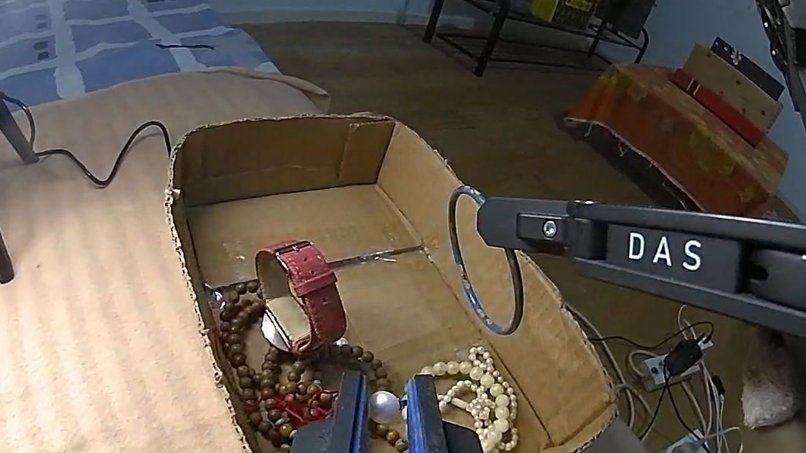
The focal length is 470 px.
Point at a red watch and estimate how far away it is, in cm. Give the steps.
Pixel: (296, 278)
Opposite edges: (285, 242), (315, 347)
Apparent span = sqrt((315 - 285)^2 + (347 - 242)^2) = 109 px
Actual span ≈ 5.2 cm
Distance = focal length * actual span / apparent span = 470 * 5.2 / 109 = 22.4 cm
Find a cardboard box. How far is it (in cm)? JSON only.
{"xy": [358, 186], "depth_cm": 36.8}
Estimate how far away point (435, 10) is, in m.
1.661
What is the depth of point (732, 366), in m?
0.848
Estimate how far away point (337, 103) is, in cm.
119.7
